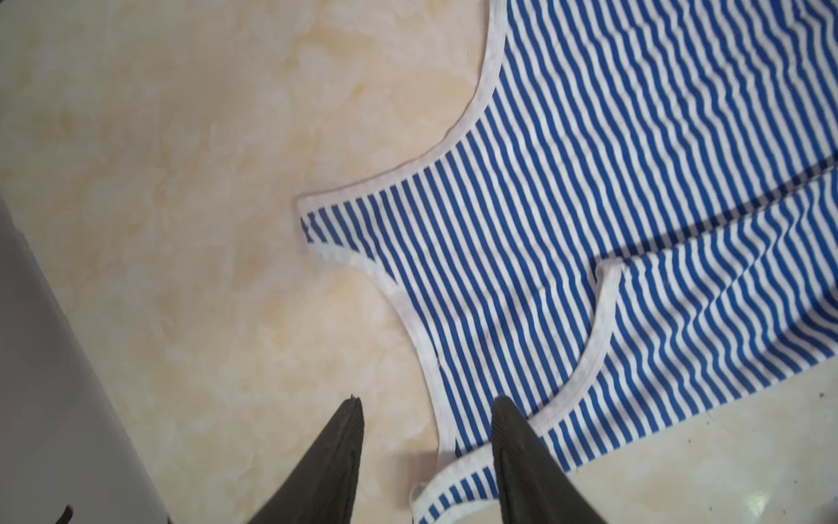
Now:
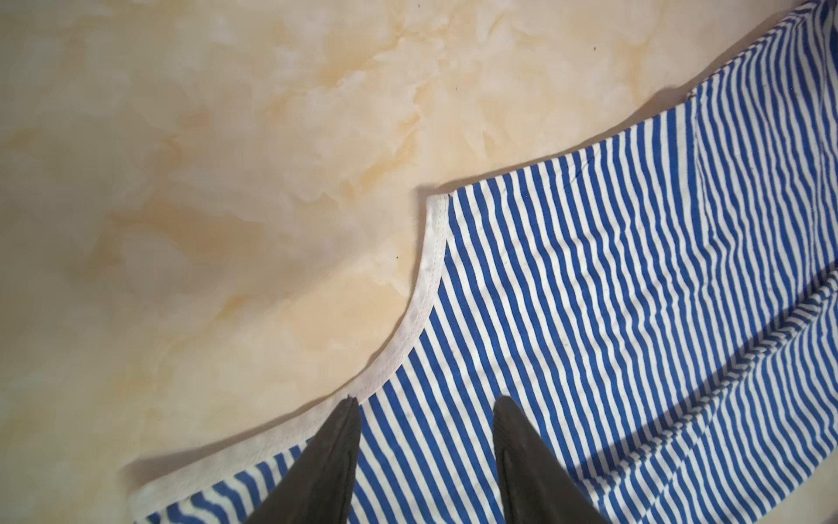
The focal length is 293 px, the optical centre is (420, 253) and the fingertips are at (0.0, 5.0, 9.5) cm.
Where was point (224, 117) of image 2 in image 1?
out of view
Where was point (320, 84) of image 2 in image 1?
out of view
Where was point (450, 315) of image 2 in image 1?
[510, 95]
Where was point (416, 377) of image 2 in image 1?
[481, 141]
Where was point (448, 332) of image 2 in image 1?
[508, 109]
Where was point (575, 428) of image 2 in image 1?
[635, 206]
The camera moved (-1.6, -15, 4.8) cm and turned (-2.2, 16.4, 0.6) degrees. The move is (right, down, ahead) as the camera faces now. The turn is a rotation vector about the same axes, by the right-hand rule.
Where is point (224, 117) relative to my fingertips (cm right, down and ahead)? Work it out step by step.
Match in image 1: out of view, so can't triangulate
Depth by eye ≈ 14.2 cm
Right of the camera ≈ -9.5 cm
Down from the camera ≈ -6.2 cm
Offset = (right, down, depth) - fingertips = (-9.5, -6.2, 14.2) - (0.0, 5.0, 9.5) = (-9.5, -11.2, 4.7) cm
Between the fingers? no
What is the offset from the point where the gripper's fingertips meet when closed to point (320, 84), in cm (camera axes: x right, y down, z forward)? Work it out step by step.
Match in image 1: out of view, so can't triangulate
Depth by eye ≈ 14.9 cm
Right of the camera ≈ -5.1 cm
Down from the camera ≈ -8.0 cm
Offset = (right, down, depth) - fingertips = (-5.1, -8.0, 14.9) - (0.0, 5.0, 9.5) = (-5.1, -13.0, 5.4) cm
Between the fingers? no
